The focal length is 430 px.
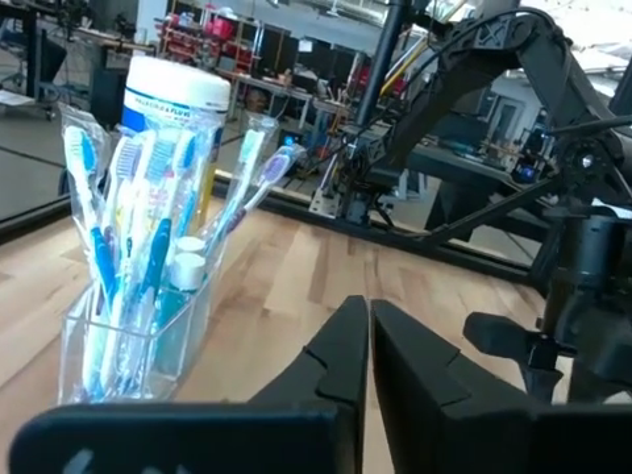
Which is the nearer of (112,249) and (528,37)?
(112,249)

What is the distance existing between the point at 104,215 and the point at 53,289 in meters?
0.156

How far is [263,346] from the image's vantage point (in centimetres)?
37.7

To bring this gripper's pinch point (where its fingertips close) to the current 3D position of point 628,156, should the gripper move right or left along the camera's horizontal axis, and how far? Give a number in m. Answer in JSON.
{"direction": "right", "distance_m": 0.242}

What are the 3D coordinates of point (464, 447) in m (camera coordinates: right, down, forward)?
(0.018, 0.026, 0.051)

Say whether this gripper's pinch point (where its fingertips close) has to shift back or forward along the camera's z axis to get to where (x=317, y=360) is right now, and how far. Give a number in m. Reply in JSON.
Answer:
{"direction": "back", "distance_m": 0.037}

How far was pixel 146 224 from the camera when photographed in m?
0.275

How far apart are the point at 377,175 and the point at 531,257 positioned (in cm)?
31.9

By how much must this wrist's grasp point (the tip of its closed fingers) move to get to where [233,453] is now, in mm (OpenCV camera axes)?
(-21, -2, -73)

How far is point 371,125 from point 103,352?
0.546 metres

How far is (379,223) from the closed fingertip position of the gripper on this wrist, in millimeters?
648

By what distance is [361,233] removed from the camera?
705 mm

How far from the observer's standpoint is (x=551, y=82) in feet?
1.358

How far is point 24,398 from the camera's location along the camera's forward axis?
0.886 ft

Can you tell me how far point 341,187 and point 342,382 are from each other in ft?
2.258

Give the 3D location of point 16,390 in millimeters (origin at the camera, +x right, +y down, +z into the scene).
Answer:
(-190, 98, 274)

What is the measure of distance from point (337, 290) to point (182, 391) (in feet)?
0.788

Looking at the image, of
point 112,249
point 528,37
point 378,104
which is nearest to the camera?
point 112,249

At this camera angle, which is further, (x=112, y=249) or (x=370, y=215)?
(x=370, y=215)

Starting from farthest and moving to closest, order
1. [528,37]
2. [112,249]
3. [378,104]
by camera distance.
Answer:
[378,104]
[528,37]
[112,249]

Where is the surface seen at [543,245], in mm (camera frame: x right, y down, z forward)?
(407, 15, 747)

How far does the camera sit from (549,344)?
1.140ft

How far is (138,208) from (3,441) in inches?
5.94

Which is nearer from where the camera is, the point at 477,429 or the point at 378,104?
the point at 477,429

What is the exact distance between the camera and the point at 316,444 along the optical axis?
0.035m

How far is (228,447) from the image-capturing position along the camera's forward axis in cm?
3.6

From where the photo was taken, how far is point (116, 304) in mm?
270
